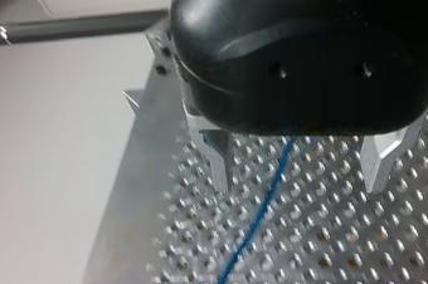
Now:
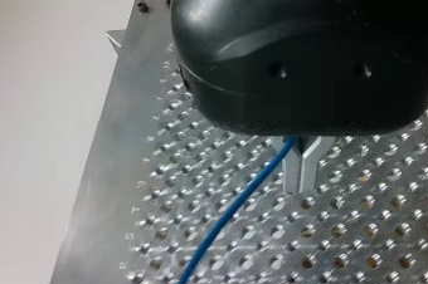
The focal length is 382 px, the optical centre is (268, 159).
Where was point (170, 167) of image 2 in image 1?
[186, 225]
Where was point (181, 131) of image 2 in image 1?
[197, 188]
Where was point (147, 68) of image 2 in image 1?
[165, 125]
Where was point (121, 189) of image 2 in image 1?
[137, 247]
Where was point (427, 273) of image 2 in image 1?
out of view
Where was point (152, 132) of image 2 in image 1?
[169, 189]
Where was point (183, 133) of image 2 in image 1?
[199, 191]
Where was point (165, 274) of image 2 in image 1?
out of view
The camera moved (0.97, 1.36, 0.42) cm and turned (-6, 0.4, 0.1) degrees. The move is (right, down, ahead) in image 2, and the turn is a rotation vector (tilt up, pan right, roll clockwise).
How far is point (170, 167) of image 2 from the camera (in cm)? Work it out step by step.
In image 1: (186, 225)
Lens distortion: small
With the camera's turn undone = (186, 225) rotated by (6, -0.4, -0.1) degrees = (184, 185)
Disparity in y = 185 − 167 = 18 px
Pixels from centre = 185 − 159 = 26 px
Depth = (focal length × move down − pixels from centre × move ahead) / disparity = (382 × 1.36 − 26 × 0.42) / 18 = (519.52 − 10.92) / 18 = 508.6 / 18 = 28.3 cm
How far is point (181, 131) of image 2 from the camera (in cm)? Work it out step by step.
In image 1: (197, 188)
Lens distortion: small
With the camera's turn undone = (197, 188) rotated by (6, -0.4, -0.1) degrees = (194, 148)
Disparity in y = 148 − 131 = 17 px
Pixels from centre = 148 − 159 = -11 px
Depth = (focal length × move down − pixels from centre × move ahead) / disparity = (382 × 1.36 − (-11) × 0.42) / 17 = (519.52 − (-4.62)) / 17 = 524.14 / 17 = 30.8 cm
